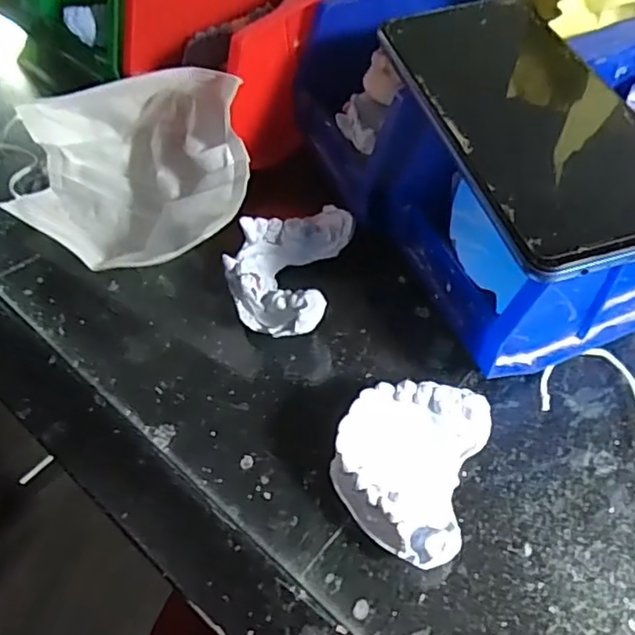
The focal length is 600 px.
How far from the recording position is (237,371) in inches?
11.44

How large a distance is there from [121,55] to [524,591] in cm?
35.5

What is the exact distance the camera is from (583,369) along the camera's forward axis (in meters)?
0.278

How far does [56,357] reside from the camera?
0.983ft

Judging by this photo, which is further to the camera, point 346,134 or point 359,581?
point 346,134

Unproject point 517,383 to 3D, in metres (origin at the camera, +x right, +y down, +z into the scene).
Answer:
(0.092, 0.030, 0.275)

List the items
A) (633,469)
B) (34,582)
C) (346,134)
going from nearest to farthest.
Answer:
(633,469) < (346,134) < (34,582)

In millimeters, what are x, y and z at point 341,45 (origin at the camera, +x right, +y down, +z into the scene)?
(13, -143, 316)

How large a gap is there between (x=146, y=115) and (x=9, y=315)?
0.438 feet

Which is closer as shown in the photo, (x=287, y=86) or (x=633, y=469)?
(x=633, y=469)

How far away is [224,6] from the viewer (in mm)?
388

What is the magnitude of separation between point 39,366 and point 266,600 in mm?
158

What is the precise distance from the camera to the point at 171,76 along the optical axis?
33.0 centimetres

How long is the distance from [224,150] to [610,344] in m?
0.204

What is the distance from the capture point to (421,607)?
22.4cm

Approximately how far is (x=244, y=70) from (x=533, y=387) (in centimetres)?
21.0

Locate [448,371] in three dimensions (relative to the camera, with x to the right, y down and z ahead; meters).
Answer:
(0.062, 0.025, 0.282)

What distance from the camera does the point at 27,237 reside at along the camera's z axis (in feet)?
1.146

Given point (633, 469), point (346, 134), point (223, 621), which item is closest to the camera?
point (223, 621)

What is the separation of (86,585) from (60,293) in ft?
3.019

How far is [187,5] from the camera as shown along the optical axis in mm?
366

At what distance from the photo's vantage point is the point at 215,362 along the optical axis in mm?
294

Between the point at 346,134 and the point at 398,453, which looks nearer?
the point at 398,453
